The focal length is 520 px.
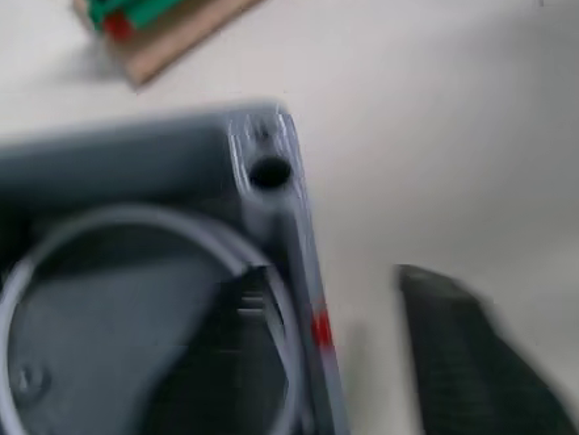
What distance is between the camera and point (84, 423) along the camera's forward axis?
100 millimetres

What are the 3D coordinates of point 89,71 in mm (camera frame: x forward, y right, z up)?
(144, -55, 40)

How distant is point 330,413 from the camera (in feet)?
0.240

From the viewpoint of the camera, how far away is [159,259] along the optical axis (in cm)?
10.7

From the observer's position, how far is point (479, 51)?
0.141 m

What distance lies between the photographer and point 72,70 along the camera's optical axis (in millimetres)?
144

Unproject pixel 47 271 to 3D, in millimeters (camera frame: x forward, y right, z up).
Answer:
(105, -49, -11)

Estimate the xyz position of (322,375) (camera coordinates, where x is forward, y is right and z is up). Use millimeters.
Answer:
(75, 5, -23)

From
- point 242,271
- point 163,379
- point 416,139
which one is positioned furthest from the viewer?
point 416,139

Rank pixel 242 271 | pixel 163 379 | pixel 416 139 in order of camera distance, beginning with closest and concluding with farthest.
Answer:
pixel 163 379, pixel 242 271, pixel 416 139

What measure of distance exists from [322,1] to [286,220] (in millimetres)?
87

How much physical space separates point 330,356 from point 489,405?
2.2 centimetres

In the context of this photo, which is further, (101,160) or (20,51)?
(20,51)

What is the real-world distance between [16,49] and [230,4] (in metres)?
0.061

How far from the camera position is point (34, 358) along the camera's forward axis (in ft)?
0.334

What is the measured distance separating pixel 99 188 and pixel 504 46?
0.110 meters

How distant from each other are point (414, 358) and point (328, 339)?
1.5 centimetres

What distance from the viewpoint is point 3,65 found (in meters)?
0.144

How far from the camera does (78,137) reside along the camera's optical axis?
3.29 inches

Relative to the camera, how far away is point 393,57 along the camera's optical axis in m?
0.141

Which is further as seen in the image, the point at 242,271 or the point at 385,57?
the point at 385,57

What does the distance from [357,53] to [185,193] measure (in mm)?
67

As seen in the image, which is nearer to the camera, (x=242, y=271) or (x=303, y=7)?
(x=242, y=271)
